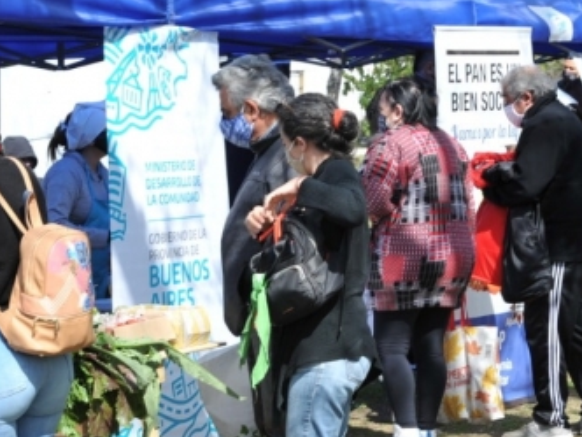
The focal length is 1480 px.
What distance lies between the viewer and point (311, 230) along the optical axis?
4521 millimetres

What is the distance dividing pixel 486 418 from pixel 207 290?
2.05 metres

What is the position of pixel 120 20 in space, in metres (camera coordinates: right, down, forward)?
(-0.72, -0.83, 6.21)

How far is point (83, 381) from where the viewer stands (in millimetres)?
4784

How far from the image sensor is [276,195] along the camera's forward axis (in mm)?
4577

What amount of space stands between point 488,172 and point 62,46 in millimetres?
2445

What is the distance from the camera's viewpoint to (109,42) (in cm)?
627

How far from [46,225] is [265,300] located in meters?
0.77

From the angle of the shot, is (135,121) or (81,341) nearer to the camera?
(81,341)

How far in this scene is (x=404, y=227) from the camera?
666cm

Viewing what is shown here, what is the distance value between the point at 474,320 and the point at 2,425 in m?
4.58

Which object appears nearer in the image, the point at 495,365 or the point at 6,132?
the point at 495,365

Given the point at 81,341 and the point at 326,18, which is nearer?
the point at 81,341

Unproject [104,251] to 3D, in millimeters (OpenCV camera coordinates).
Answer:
(-1006, 179, 7981)

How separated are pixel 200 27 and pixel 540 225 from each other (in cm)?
195

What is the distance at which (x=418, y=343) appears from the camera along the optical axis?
22.2 feet

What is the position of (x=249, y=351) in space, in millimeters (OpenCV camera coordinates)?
(-133, 429, 4782)

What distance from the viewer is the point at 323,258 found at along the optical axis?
451 cm

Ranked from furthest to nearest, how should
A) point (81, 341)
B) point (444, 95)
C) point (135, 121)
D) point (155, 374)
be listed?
point (444, 95), point (135, 121), point (155, 374), point (81, 341)

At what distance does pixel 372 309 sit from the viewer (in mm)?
6972

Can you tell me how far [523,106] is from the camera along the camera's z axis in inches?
289

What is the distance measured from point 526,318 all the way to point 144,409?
10.1 ft

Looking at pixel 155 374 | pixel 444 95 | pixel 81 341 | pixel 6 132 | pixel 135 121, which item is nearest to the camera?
pixel 81 341
